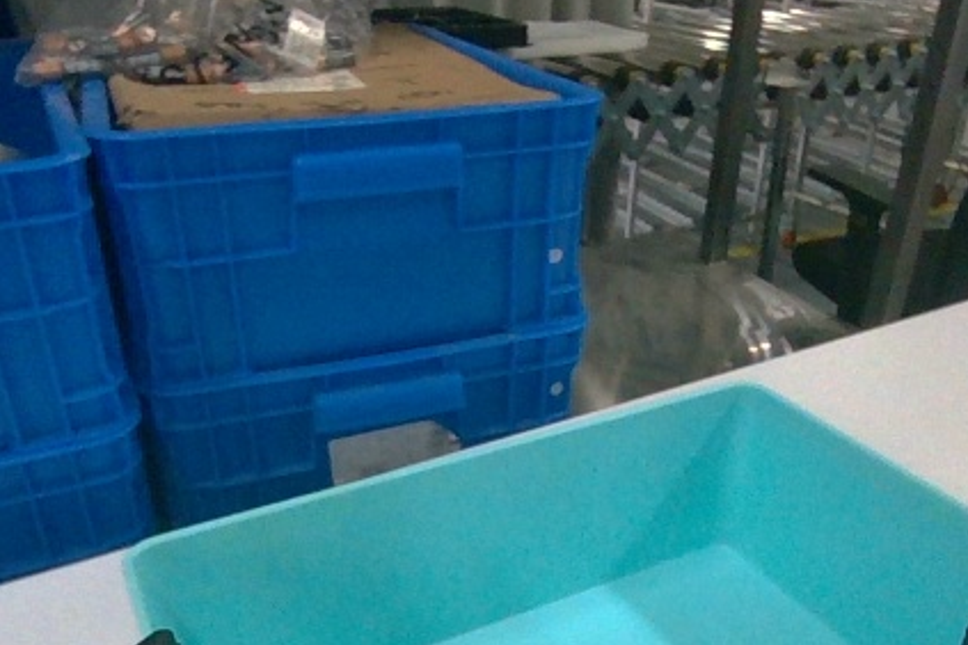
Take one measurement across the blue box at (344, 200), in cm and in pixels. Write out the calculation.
Physical size: about 30.7 cm
Edge pixels: (112, 238), (584, 162)
Size in the image = sqrt((584 - 112)^2 + (238 - 162)^2) = 478 px
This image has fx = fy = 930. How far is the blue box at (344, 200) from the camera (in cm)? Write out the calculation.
Distance from the camera = focal length * physical size / size in the image = 930 * 30.7 / 478 = 59.7 cm
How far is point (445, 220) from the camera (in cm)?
60.0
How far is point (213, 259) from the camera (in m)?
0.55
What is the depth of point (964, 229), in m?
1.36
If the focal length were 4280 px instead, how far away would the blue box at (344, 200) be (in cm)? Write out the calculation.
Distance from the camera = focal length * physical size / size in the image = 4280 * 30.7 / 478 = 274.9 cm
